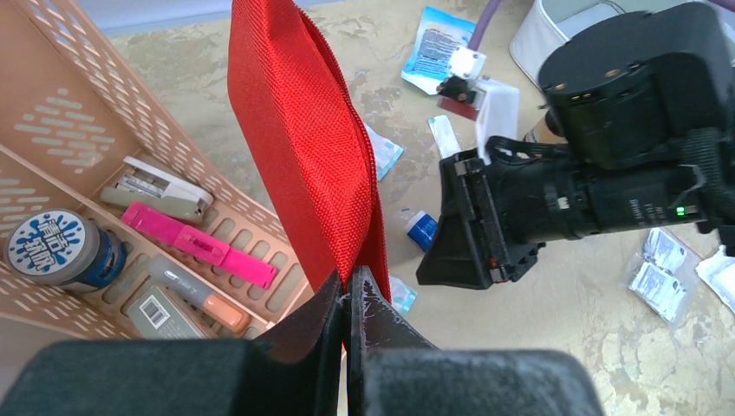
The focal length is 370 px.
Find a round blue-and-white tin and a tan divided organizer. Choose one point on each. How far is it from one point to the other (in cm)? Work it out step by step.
Round blue-and-white tin: at (68, 255), depth: about 31.6 cm
Tan divided organizer: at (82, 116), depth: about 33.4 cm
Offset across the image: about 12.4 cm
Depth offset = 33.4 - 31.6 = 1.8 cm
Straight-line distance = sqrt(offset across the image^2 + depth offset^2) = sqrt(12.4^2 + 1.8^2) = 12.5 cm
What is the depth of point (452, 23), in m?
0.569
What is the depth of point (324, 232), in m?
0.129
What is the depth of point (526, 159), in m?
0.266
